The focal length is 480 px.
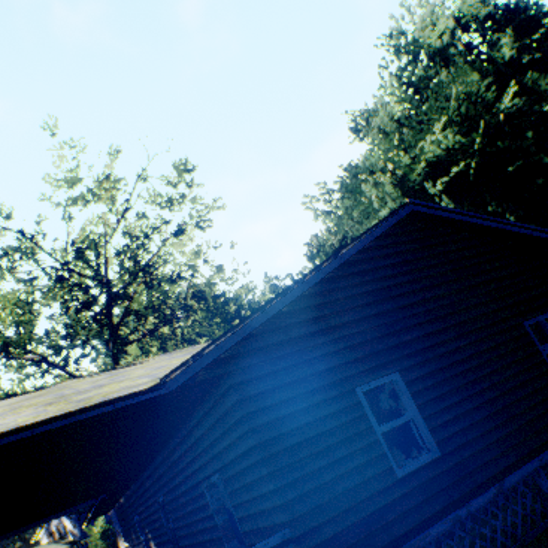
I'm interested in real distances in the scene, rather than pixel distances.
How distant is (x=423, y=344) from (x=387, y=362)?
1.02 metres

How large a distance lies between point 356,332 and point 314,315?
0.86 metres

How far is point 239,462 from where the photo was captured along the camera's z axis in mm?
7419

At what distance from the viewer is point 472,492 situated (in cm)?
774

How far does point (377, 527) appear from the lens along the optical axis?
6785 mm

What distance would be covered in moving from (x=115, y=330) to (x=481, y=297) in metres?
23.5

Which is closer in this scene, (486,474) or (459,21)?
(486,474)

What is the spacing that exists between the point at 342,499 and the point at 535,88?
31856 millimetres

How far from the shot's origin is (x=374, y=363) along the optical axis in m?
8.39

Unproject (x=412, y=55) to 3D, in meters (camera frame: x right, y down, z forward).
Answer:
(10.07, -15.41, 36.64)

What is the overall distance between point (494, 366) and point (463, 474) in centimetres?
257

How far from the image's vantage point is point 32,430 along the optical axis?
5.39m

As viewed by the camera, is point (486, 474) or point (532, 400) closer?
point (486, 474)

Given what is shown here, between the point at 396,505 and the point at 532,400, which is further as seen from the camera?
the point at 532,400

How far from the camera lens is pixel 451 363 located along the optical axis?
910 centimetres

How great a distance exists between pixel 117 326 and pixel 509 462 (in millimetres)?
24958

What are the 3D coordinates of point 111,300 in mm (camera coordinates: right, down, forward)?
(-8888, 1653, 26269)

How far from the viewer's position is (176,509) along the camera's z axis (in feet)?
37.4

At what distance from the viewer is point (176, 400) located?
24.5ft

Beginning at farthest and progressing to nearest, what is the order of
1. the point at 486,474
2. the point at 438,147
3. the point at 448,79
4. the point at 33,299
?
the point at 448,79 → the point at 438,147 → the point at 33,299 → the point at 486,474

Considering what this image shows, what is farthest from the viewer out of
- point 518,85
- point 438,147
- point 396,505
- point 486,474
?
point 518,85

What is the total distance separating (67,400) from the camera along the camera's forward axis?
6753mm

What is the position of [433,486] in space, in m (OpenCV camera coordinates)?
(2.66, 3.56, 7.53)
